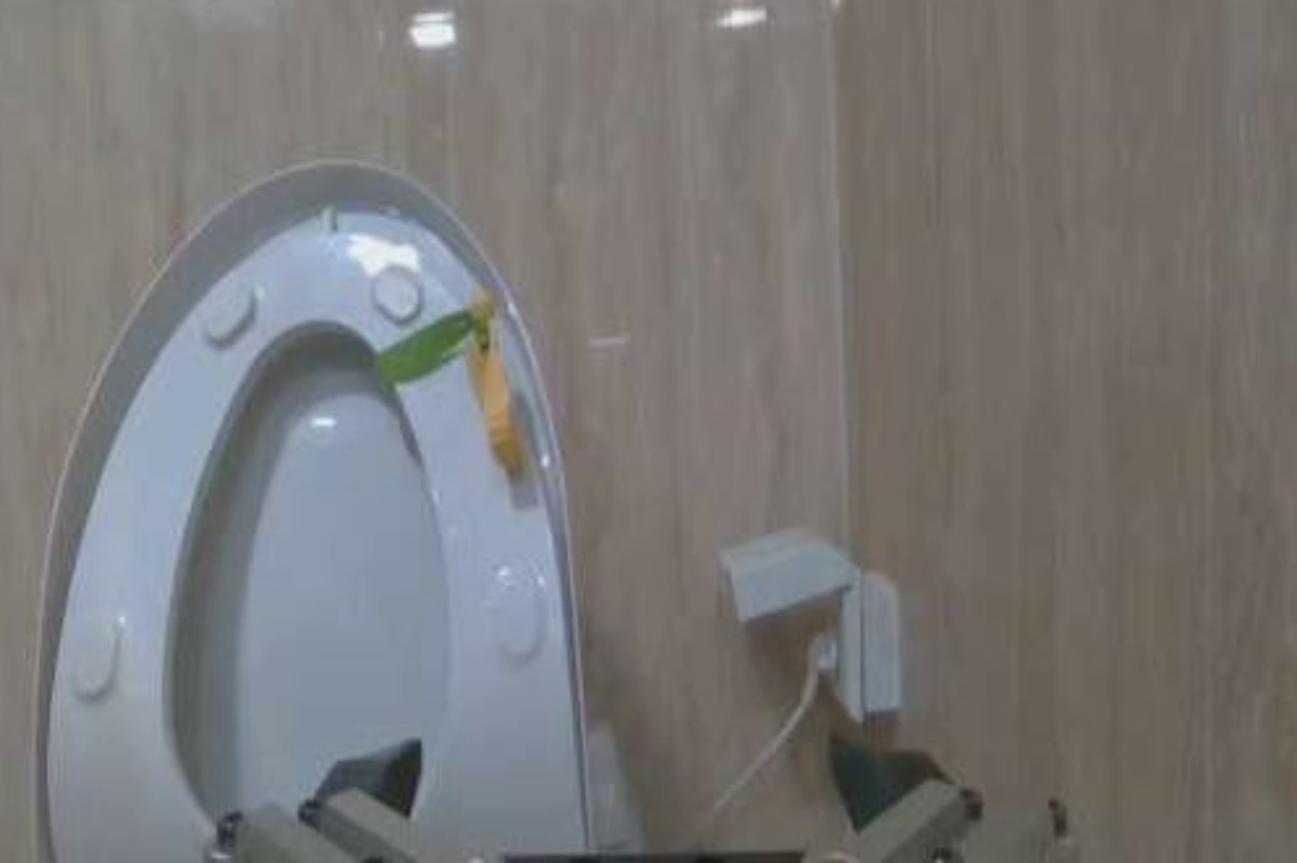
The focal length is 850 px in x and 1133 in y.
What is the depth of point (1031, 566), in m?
0.562
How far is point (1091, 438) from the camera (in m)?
0.489
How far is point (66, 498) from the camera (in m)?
0.602
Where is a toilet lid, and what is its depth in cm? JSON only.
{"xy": [302, 576], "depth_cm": 65.4}
